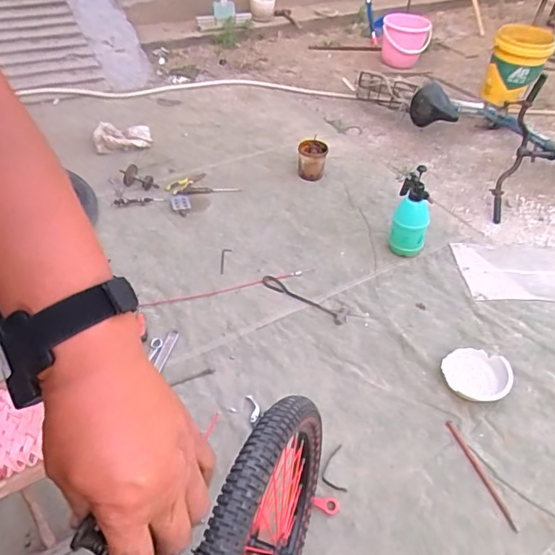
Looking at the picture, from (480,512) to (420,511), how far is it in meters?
0.131

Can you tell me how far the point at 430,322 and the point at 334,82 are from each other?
147.0 centimetres

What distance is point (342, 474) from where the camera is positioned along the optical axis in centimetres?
116.7

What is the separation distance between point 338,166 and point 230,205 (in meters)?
0.460

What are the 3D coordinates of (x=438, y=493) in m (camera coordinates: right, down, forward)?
(0.368, 0.493, 1.135)

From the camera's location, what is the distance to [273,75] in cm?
273.5

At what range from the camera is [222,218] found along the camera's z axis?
1.801 meters

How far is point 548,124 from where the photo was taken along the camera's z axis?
2.118 meters

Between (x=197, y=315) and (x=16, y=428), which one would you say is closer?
(x=16, y=428)

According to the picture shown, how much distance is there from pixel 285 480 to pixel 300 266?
0.871 meters

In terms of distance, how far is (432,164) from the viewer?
1.985m

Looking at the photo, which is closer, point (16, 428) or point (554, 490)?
point (16, 428)

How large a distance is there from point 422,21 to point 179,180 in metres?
1.320

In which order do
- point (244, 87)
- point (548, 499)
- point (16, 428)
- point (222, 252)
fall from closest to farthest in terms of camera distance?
point (16, 428) < point (548, 499) < point (222, 252) < point (244, 87)

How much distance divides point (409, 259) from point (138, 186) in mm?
1077

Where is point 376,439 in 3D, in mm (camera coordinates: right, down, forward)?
(246, 401, 1230)

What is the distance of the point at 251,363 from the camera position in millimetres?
1393

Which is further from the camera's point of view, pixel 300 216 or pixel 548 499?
pixel 300 216

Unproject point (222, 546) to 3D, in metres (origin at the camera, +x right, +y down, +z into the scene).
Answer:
(-0.068, 0.331, 0.611)

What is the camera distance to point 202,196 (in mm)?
1919

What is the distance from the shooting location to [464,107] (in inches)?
80.00

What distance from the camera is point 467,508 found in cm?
110.6

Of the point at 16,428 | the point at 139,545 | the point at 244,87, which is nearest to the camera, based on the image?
the point at 139,545
